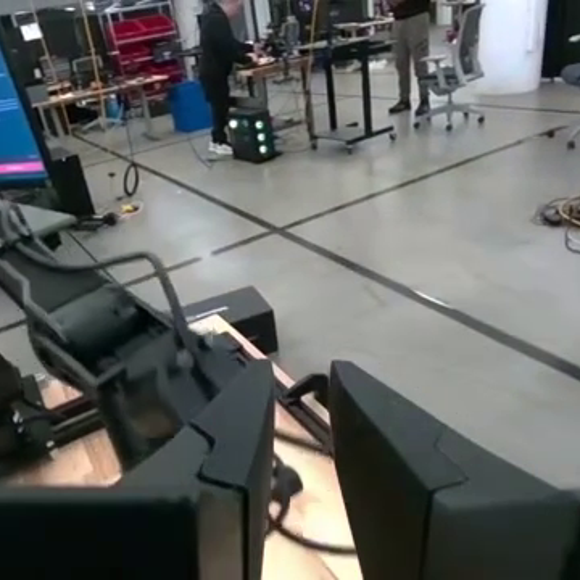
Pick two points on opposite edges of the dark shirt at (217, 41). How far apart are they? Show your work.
Physical span ≈ 35.9 cm
Endpoints: (200, 41), (240, 41)
Span in pixels = 240 − 200 = 40 px
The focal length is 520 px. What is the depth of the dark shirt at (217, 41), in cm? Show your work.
Distance from the camera = focal length × physical span / span in pixels = 520 × 35.9 / 40 = 466.7 cm
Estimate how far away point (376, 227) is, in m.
3.473
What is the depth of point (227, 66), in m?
4.742
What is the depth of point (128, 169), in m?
5.482
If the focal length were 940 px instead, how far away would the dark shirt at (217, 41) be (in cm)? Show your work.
Distance from the camera = focal length × physical span / span in pixels = 940 × 35.9 / 40 = 843.6 cm
